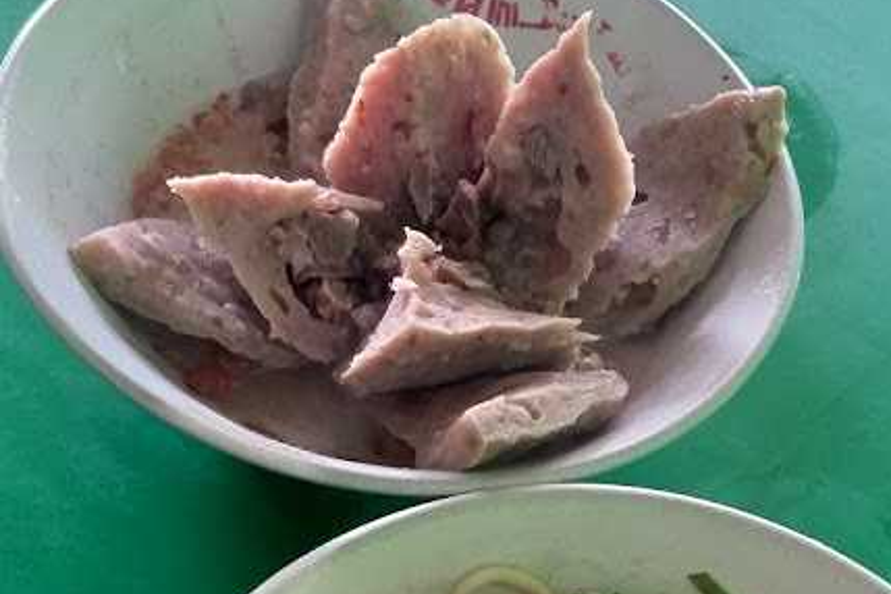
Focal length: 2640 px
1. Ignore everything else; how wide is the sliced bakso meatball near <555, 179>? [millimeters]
25 millimeters.
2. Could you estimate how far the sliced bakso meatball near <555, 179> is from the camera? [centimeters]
44.1 centimeters.
